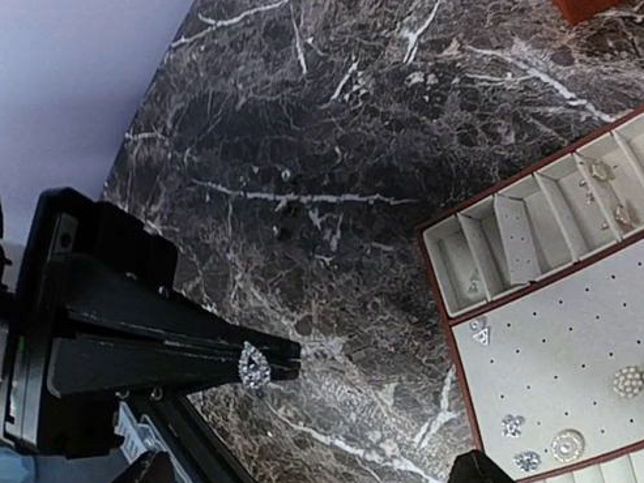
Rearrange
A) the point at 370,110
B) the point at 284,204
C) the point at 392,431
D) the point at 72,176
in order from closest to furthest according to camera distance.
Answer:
1. the point at 392,431
2. the point at 370,110
3. the point at 284,204
4. the point at 72,176

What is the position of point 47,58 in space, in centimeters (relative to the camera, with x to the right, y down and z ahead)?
(-41.7, -28.4, 55.7)

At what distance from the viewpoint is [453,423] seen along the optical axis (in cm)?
23.4

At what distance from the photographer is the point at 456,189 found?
0.27 metres

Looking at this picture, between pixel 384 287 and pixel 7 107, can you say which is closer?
pixel 384 287

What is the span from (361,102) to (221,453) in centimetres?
31.1

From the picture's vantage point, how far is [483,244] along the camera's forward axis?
0.23 metres

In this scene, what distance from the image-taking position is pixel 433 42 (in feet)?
1.02

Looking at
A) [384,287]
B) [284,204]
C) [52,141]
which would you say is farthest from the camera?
[52,141]

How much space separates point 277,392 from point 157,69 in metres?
0.55

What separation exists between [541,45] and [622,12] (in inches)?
2.47

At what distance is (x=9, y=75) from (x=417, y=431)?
0.70m

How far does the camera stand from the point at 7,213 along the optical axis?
591 millimetres

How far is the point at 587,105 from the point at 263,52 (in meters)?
0.34

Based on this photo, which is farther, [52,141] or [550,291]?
[52,141]

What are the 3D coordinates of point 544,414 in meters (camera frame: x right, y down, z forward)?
(0.106, 0.082, 0.185)

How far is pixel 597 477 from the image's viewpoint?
159mm

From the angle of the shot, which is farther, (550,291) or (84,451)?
(550,291)

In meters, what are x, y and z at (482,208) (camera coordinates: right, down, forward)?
(0.089, -0.019, 0.238)

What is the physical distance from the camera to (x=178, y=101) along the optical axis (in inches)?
21.89

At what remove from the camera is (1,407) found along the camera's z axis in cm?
12.2

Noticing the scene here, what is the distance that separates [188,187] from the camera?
475 millimetres

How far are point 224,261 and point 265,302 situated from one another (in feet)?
0.23
